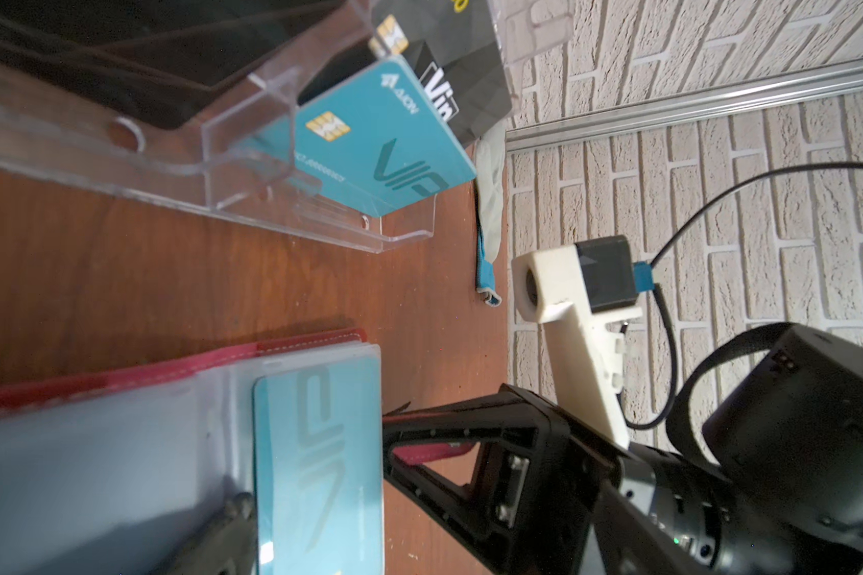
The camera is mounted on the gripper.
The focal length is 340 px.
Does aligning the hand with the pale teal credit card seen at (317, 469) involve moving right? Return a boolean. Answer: false
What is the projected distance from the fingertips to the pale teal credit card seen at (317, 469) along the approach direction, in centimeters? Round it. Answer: ~2 cm
